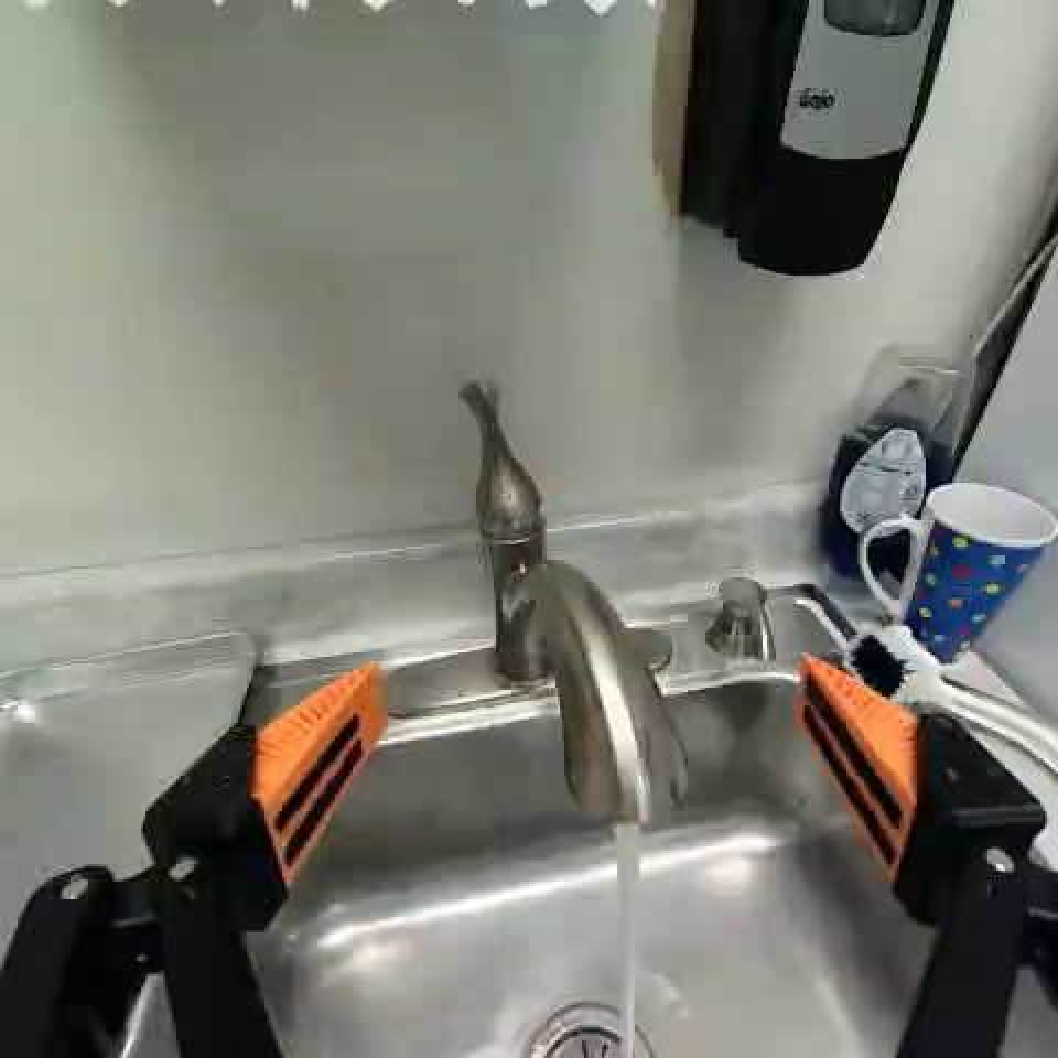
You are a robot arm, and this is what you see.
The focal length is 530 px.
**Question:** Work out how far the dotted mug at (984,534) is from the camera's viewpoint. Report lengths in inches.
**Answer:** 16.3

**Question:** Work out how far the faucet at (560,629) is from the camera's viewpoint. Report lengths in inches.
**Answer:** 9.6

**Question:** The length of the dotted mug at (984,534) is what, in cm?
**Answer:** 13.5

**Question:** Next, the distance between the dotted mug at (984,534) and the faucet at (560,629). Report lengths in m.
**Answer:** 0.372

